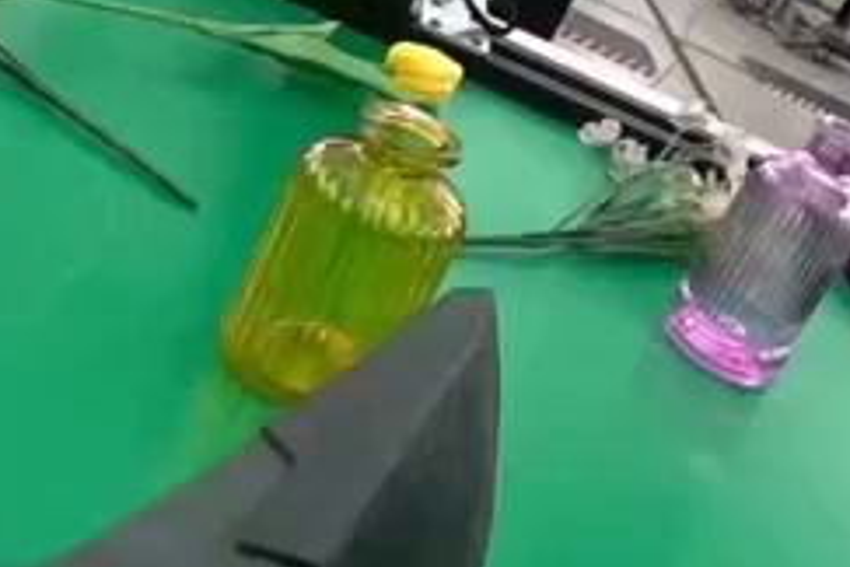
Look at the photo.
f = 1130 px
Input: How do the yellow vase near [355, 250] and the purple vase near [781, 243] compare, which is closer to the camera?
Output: The yellow vase.
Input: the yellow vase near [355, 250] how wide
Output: Around 5.9 centimeters.
